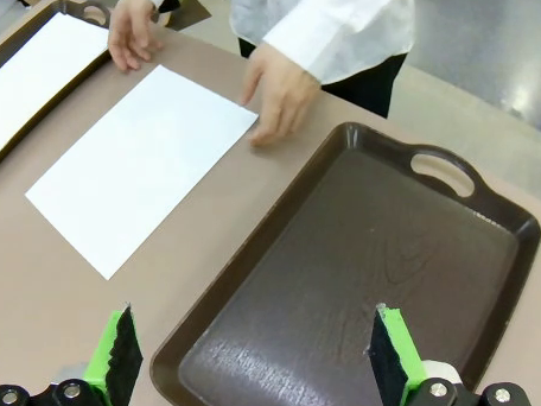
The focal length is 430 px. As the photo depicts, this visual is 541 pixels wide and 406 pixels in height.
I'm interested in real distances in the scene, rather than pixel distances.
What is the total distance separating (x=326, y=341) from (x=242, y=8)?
556mm

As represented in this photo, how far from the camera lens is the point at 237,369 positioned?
1.425 ft

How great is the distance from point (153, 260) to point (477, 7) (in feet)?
6.628

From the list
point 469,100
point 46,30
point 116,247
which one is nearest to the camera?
point 116,247

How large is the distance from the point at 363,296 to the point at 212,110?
1.126ft

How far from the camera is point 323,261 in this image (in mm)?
470

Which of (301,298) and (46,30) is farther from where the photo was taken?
(46,30)

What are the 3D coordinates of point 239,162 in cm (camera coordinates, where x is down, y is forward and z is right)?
(-5.3, 56.3, -4.1)

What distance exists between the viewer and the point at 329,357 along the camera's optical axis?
0.419 meters

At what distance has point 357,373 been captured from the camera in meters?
0.401

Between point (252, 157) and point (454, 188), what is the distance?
0.846 ft

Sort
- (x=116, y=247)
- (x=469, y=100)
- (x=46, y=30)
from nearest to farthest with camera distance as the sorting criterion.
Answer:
(x=116, y=247), (x=46, y=30), (x=469, y=100)

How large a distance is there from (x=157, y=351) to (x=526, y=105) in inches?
65.48

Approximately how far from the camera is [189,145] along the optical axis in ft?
1.957

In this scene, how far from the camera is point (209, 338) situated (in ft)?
1.502

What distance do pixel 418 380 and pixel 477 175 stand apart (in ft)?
1.397

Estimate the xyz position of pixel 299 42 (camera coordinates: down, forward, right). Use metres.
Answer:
(-0.174, 0.448, 0.033)

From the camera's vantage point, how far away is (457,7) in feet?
6.005

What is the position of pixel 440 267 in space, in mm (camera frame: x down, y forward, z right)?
(69, 433, 181)

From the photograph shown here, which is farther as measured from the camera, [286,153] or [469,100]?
[469,100]

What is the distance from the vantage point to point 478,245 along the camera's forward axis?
17.05 inches

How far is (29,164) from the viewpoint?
0.654 metres
